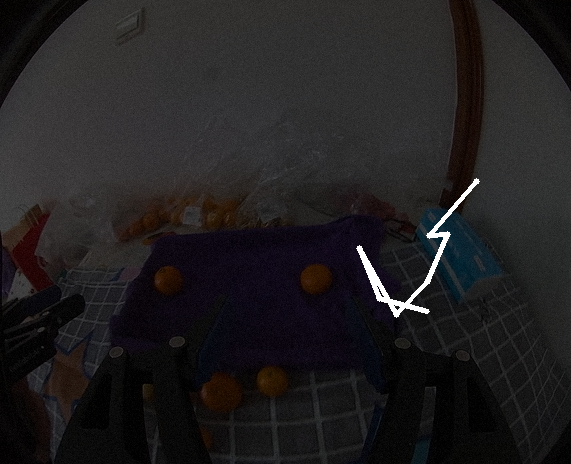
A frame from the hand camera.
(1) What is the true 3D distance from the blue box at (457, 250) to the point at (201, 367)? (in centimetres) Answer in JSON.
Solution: {"answer_cm": 32.0}
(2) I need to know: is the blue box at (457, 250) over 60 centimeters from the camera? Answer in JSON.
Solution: {"answer": false}
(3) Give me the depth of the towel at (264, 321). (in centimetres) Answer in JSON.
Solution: {"answer_cm": 25.0}
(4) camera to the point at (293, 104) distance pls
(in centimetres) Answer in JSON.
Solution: {"answer_cm": 38.0}
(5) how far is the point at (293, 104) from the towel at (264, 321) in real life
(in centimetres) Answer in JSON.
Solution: {"answer_cm": 39.6}
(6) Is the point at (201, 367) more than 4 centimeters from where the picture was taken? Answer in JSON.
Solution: {"answer": true}
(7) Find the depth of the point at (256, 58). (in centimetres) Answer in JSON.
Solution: {"answer_cm": 31.4}
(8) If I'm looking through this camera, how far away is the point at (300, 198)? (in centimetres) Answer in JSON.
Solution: {"answer_cm": 36.7}
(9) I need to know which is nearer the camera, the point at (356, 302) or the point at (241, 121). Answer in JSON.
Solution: {"answer": "point at (356, 302)"}
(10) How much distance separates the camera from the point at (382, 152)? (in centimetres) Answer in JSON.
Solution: {"answer_cm": 43.8}
